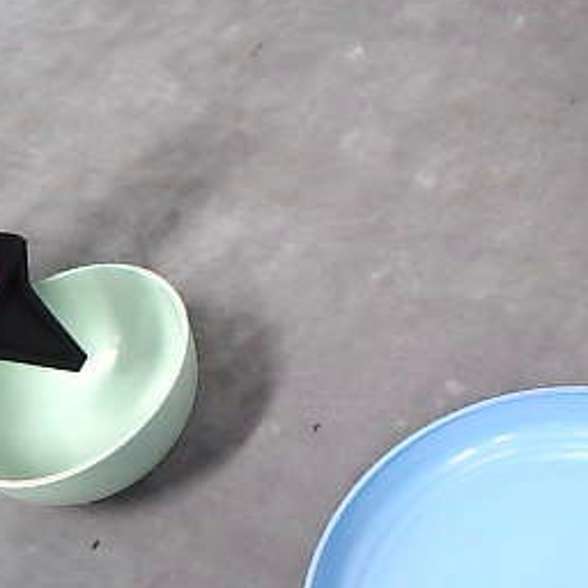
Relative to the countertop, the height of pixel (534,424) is 1.6 cm.
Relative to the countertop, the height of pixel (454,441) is 1.8 cm.
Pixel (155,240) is 0.0 cm above the countertop.
